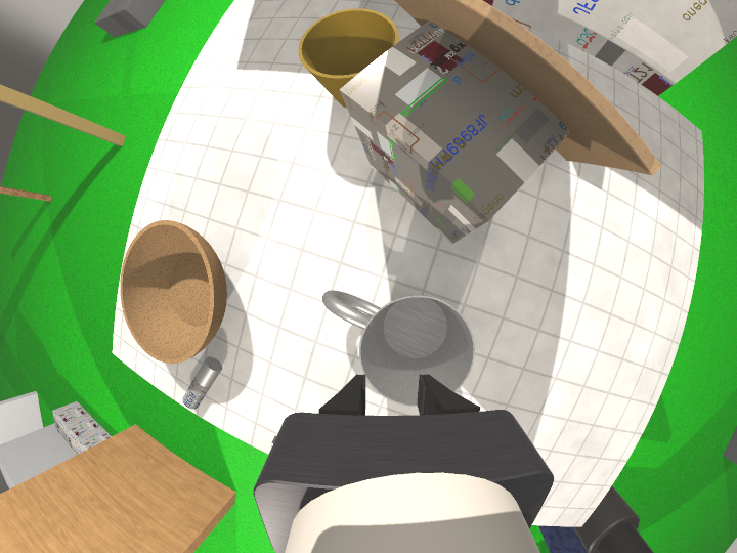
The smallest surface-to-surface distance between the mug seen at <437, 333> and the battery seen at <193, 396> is 15.8 cm.
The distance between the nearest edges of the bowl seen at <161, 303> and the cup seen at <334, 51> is 16.8 cm.
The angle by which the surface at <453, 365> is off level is 86°.
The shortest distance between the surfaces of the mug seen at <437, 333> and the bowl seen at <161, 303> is 9.5 cm.
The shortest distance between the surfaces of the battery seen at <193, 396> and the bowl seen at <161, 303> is 1.9 cm.
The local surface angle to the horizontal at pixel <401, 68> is 0°.
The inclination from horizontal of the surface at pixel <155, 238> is 74°.
